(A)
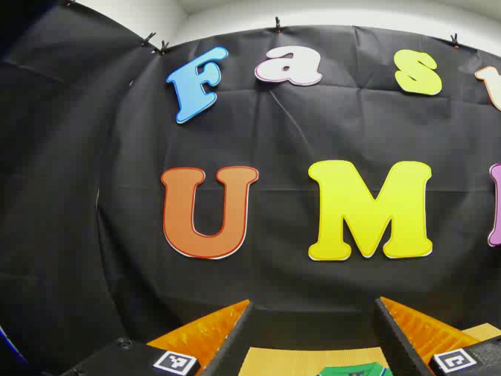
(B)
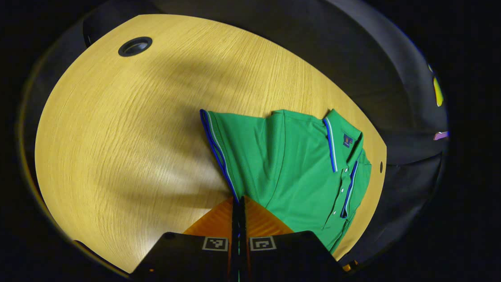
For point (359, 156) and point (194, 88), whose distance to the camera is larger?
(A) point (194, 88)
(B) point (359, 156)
B

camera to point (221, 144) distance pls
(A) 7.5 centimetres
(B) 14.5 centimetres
B

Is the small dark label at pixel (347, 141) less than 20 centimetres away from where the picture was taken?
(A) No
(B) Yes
A

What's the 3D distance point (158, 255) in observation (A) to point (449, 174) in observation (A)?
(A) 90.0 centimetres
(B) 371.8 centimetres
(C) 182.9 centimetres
A

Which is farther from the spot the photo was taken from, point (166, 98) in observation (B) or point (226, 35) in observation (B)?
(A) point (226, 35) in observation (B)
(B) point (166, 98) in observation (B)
A

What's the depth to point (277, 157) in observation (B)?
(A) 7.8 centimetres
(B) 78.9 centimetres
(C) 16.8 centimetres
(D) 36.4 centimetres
C

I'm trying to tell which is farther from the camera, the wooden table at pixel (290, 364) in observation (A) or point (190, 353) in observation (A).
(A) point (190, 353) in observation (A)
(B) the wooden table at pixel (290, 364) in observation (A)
B

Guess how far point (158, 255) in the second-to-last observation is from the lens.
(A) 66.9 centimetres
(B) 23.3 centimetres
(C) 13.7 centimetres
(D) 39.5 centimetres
A

